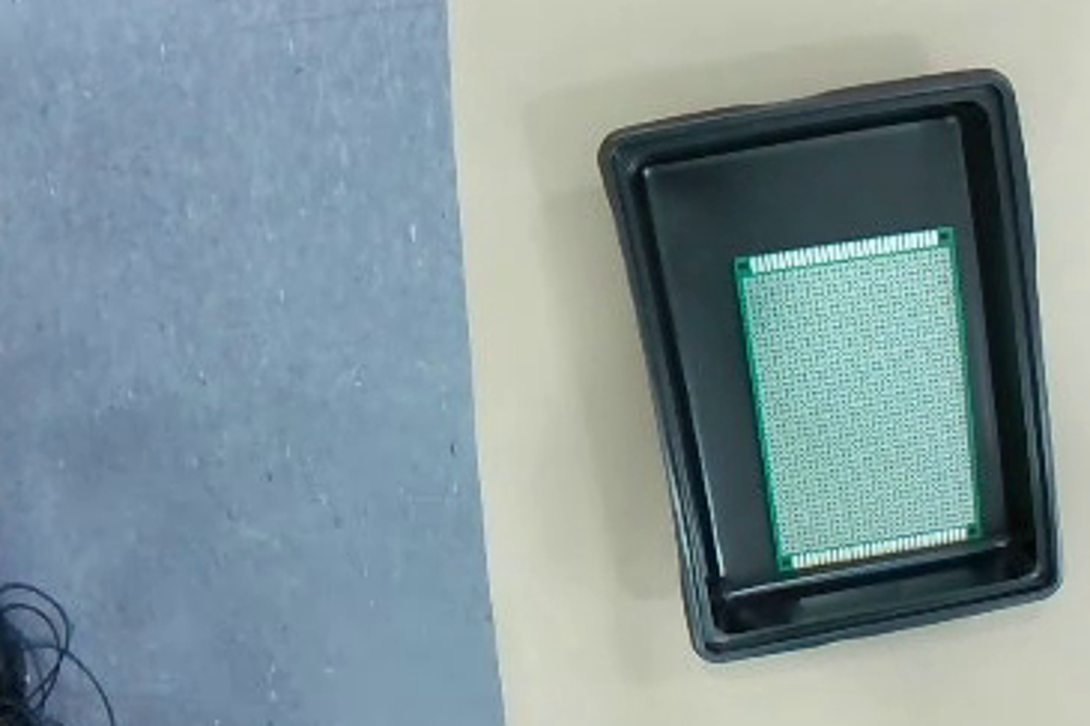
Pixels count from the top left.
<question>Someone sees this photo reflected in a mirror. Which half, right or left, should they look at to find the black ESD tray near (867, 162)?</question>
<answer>left</answer>
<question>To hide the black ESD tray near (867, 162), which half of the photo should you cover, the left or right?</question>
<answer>right</answer>
